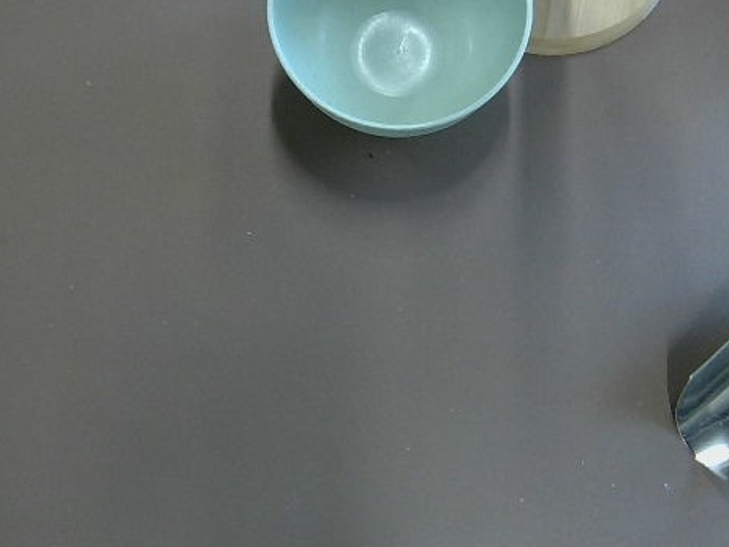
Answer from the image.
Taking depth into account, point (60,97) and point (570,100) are 293 mm apart.
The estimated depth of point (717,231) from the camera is 399 mm.
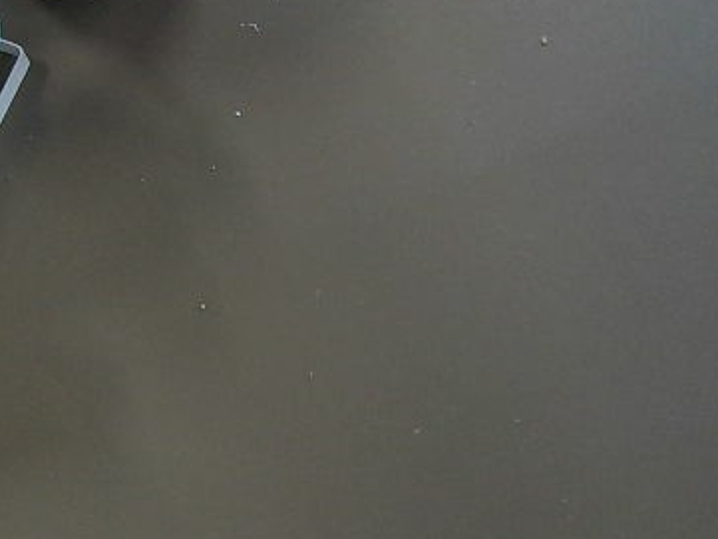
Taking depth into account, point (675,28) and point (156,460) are 377 mm apart.
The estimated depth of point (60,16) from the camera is 510 mm.
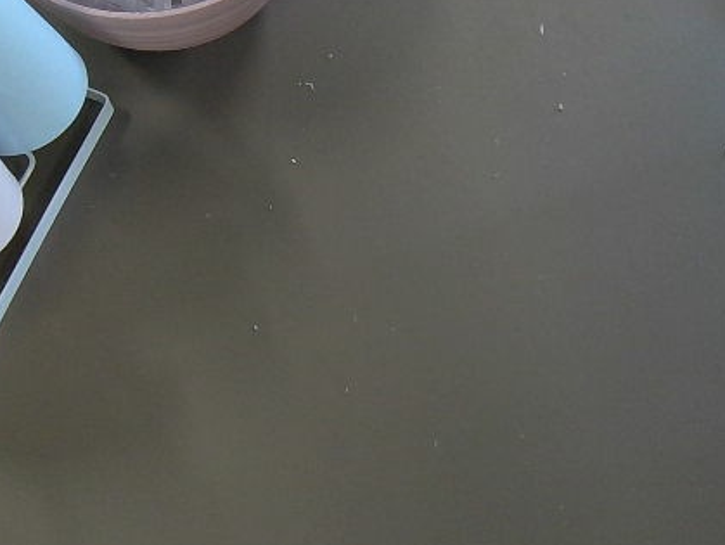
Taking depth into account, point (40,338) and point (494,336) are 268 mm apart.
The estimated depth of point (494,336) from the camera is 487 mm.
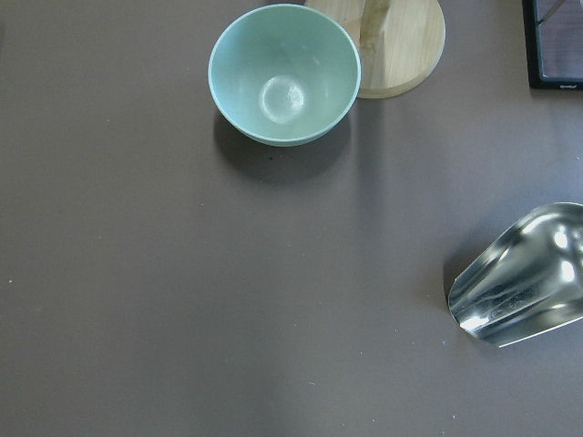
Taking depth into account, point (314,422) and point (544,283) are 233 mm apart.
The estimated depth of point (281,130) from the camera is 407 mm.
